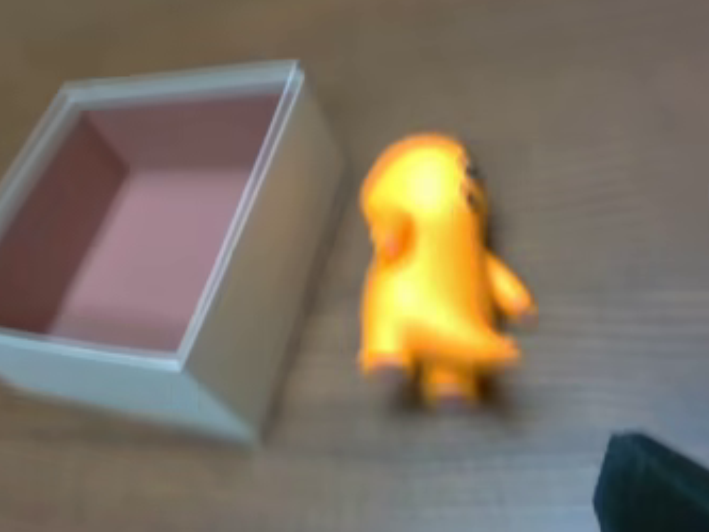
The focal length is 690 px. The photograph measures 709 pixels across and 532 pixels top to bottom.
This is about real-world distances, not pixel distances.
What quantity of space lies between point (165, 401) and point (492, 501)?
16.4 centimetres

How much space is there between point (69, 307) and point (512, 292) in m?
0.300

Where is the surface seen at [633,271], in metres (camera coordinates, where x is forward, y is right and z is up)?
(0.365, 0.136, -0.002)

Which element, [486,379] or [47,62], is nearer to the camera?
[486,379]

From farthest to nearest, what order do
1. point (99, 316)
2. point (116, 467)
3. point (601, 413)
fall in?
1. point (99, 316)
2. point (116, 467)
3. point (601, 413)

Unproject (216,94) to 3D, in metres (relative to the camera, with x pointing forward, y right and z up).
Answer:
(0.425, -0.088, 0.109)

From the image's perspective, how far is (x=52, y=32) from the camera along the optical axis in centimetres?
70.4

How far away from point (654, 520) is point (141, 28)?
68.0 cm

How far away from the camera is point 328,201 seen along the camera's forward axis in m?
0.438

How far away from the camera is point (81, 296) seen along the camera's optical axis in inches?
18.55

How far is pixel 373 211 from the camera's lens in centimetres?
36.7

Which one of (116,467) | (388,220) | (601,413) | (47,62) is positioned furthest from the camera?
(47,62)

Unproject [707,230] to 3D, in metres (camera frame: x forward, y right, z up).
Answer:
(0.365, 0.172, 0.018)

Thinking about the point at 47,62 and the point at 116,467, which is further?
the point at 47,62

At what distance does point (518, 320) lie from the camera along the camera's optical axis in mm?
367

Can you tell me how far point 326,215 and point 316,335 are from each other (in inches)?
3.12

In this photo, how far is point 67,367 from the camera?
35.1 centimetres

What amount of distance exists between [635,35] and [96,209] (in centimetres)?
38.4

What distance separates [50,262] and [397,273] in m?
0.261

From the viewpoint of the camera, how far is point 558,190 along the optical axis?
40.4cm

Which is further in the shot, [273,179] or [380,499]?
[273,179]

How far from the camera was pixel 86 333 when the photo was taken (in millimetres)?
450

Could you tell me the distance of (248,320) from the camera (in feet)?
1.147
